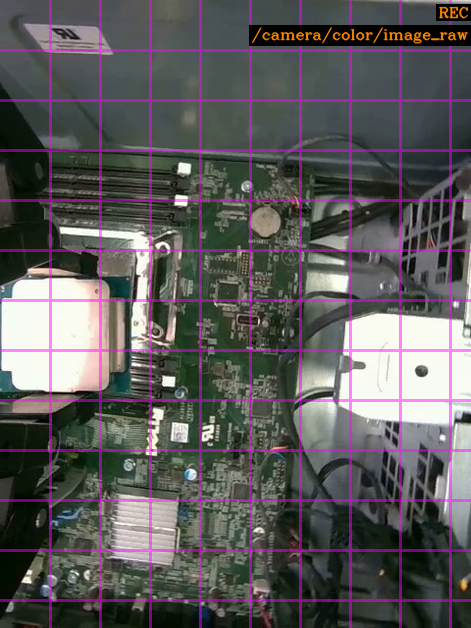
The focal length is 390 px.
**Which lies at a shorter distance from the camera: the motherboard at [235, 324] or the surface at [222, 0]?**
The surface at [222, 0].

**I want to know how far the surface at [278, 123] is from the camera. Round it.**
8 inches.

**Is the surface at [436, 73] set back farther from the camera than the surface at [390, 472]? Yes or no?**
No.

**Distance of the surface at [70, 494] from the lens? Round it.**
9 inches.

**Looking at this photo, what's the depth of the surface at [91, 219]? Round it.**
10 inches.

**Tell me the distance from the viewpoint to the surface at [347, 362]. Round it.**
7 inches.

